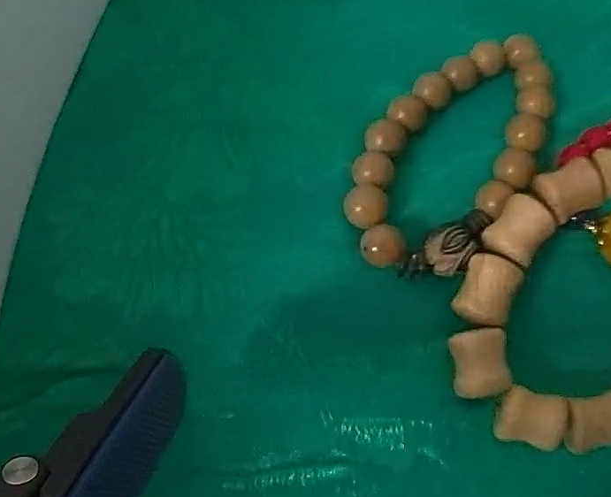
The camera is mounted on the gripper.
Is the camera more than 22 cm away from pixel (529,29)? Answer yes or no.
no
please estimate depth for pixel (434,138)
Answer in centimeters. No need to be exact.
Looks like 16 cm.
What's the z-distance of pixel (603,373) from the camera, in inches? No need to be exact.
Roughly 5 in from the viewpoint.
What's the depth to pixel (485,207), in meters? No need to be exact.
Depth: 0.14 m.
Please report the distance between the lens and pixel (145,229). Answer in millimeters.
Roughly 163 mm from the viewpoint.
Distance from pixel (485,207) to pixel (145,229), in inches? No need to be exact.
~4 in
